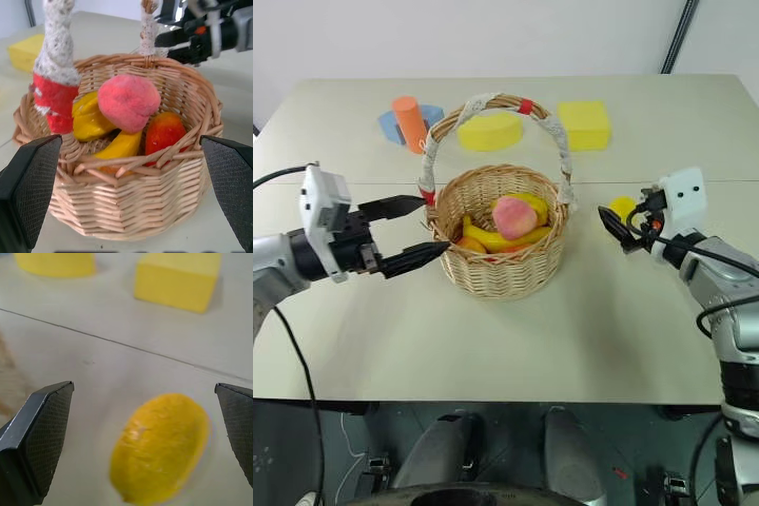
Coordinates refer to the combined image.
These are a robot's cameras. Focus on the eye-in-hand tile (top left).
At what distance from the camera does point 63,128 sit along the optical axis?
0.12 metres

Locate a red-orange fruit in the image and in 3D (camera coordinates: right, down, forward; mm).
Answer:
(165,132), at (42, 6, 229)

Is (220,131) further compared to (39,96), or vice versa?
(220,131)

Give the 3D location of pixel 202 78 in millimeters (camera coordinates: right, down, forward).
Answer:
(77, -49, 217)

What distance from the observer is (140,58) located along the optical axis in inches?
10.59

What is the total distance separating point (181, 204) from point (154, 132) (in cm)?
7.8

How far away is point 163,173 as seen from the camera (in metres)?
0.14

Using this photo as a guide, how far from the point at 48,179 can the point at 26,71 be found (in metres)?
0.44

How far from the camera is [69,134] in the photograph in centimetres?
12.6

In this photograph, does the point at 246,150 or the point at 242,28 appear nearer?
the point at 246,150

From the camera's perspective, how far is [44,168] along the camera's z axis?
0.257 feet

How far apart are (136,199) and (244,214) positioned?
95 millimetres

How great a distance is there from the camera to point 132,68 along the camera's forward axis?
11.08 inches

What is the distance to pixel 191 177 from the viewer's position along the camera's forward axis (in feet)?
0.56

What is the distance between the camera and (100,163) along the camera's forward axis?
13.3 cm

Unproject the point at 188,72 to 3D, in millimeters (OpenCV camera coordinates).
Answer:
(67, -59, 233)

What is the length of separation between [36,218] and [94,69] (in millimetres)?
242

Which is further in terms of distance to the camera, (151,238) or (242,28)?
(242,28)
